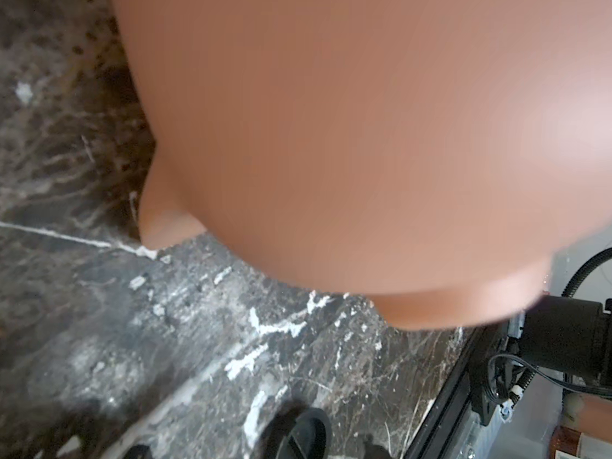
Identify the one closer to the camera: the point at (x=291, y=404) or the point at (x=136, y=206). point at (x=136, y=206)
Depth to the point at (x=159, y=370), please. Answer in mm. 102
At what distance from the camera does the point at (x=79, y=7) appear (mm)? 84
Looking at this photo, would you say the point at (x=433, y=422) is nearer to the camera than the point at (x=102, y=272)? no
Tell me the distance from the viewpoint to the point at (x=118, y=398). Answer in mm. 92
